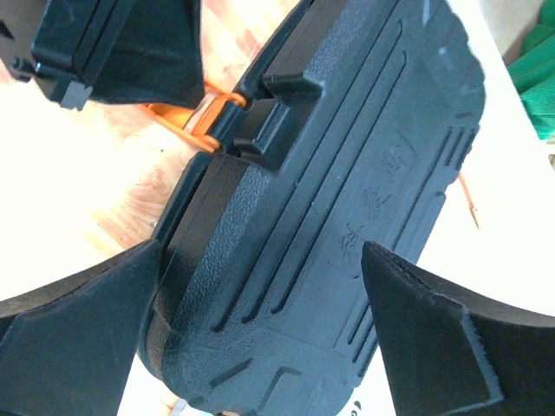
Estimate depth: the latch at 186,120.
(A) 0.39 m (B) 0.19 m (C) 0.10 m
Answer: (B) 0.19 m
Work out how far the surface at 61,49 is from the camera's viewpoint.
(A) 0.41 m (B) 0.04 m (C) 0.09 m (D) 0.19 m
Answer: (C) 0.09 m
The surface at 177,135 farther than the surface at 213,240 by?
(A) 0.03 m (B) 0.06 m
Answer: (B) 0.06 m
